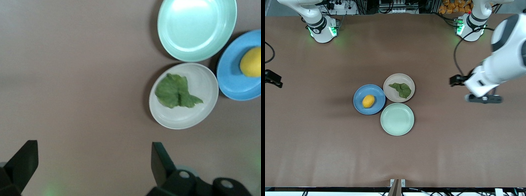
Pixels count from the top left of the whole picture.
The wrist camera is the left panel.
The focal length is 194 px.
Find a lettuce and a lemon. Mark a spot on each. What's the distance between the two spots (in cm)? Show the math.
Lettuce: at (175, 91), depth ~ 51.6 cm
Lemon: at (253, 61), depth ~ 48.9 cm
Offset across the image ~ 20.6 cm
Depth offset = 51.6 - 48.9 = 2.7 cm
Distance = sqrt(offset across the image**2 + depth offset**2) = sqrt(20.6**2 + 2.7**2) = 20.8 cm
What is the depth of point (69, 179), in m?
0.603
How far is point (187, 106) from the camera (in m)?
0.542
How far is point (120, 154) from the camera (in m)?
0.593
